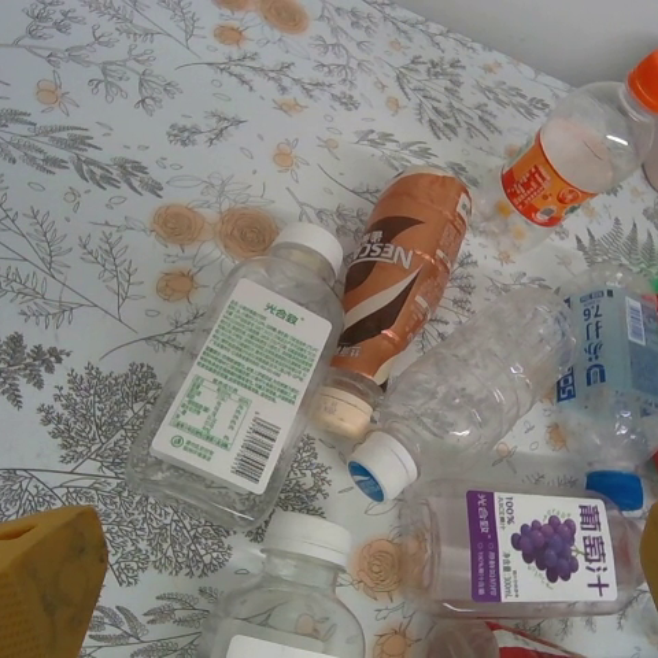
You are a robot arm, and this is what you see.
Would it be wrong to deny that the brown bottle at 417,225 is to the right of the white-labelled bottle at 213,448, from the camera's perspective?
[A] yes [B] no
A
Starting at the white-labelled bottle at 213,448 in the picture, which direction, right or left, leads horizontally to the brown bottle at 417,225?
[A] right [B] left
A
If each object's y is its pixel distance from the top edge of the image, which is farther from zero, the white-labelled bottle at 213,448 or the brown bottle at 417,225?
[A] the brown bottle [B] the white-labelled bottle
B
